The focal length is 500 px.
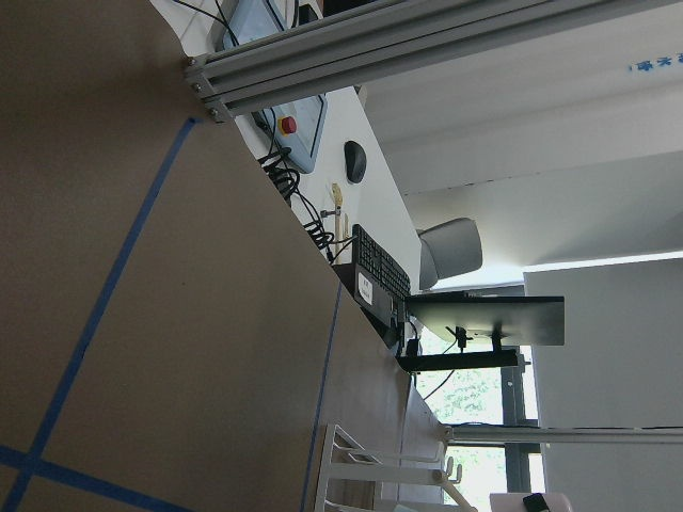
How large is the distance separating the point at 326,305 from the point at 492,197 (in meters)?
1.83

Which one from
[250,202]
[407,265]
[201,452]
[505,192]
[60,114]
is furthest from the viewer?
[505,192]

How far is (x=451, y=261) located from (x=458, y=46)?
6.859ft

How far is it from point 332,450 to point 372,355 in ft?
0.83

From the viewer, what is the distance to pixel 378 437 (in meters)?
0.92

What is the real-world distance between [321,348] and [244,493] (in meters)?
0.25

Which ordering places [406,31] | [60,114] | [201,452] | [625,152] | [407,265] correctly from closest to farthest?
[60,114] → [406,31] → [201,452] → [407,265] → [625,152]

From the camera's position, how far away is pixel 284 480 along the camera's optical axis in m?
0.60

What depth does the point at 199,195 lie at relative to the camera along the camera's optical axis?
517 mm

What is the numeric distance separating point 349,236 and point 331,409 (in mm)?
519

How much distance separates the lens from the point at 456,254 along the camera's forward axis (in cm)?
243.4

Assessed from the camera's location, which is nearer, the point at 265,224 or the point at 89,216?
the point at 89,216

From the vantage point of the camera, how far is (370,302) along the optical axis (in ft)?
3.51

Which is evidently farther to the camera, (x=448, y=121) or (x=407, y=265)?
(x=448, y=121)

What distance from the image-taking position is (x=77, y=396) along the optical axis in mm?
362

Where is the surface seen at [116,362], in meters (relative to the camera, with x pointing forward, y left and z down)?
(0.397, 0.180, 0.083)

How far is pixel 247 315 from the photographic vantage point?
57.3 cm

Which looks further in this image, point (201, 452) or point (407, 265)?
point (407, 265)

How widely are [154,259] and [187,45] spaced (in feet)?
1.29

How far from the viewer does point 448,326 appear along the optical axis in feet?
3.96

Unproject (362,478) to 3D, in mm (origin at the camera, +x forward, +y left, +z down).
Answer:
(667, -27, 295)

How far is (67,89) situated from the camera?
0.38m

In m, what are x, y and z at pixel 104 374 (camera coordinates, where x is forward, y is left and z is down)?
(0.386, 0.185, 0.090)
